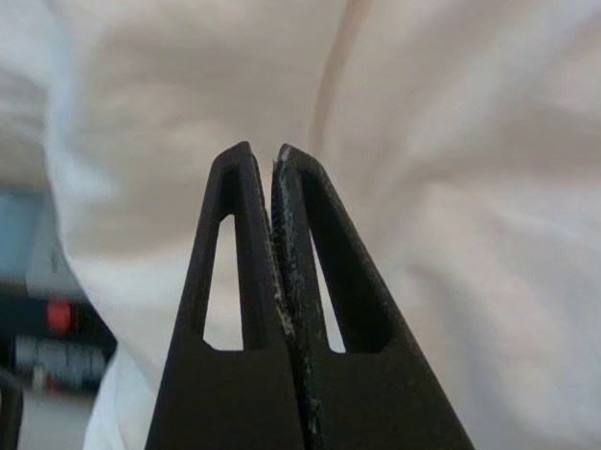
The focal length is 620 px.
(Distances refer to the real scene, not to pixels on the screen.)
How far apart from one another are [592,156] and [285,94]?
81 mm

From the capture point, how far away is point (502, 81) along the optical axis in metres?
0.16

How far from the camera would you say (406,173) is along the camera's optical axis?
0.572ft

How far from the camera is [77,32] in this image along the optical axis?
0.500 feet

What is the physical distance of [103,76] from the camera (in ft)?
0.53

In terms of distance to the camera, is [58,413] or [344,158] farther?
[58,413]

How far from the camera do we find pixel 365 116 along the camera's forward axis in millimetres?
172

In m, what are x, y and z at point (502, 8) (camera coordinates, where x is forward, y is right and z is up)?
(0.156, 0.049, 0.053)

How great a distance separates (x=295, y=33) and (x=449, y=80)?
0.04 metres

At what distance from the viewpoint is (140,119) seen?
0.562 ft

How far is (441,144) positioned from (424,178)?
0.036 feet

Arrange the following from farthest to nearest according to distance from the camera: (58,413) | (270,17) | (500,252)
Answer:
(58,413)
(500,252)
(270,17)

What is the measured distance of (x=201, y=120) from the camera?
17.4cm

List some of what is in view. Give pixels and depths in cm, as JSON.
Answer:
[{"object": "duvet", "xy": [529, 160], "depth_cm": 17.0}]

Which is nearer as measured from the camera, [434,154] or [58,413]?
[434,154]

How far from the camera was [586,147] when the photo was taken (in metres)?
0.17

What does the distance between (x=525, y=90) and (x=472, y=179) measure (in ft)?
0.09

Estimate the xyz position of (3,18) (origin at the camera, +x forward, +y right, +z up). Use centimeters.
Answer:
(24.0, -12.4, 8.6)
